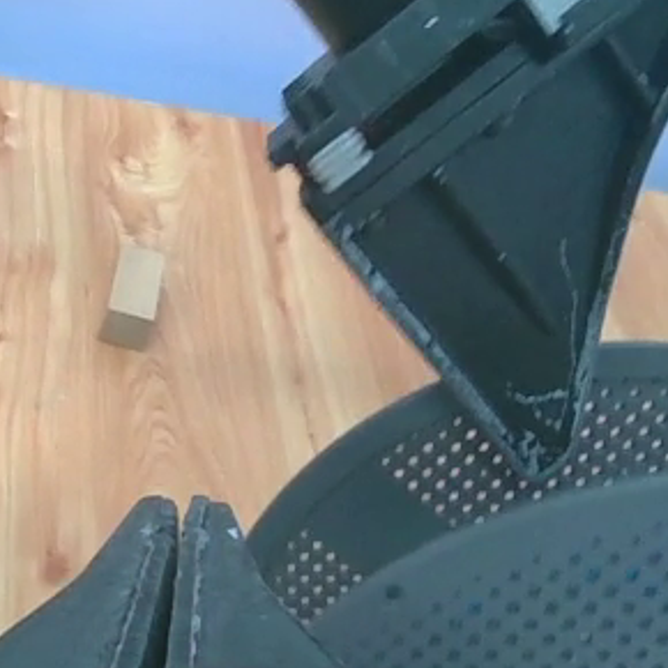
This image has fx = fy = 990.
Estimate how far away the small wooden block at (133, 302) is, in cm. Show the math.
Actual size ≈ 5.6 cm
Edges: (122, 347), (147, 249)
Size in the image = √((147 − 122)² + (347 − 249)²) = 101 px
Distance from the camera = focal length × actual size ÷ size in the image = 990 × 5.6 ÷ 101 = 54.9 cm
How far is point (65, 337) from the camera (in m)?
0.513
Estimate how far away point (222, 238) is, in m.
0.595
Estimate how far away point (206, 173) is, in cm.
62.7
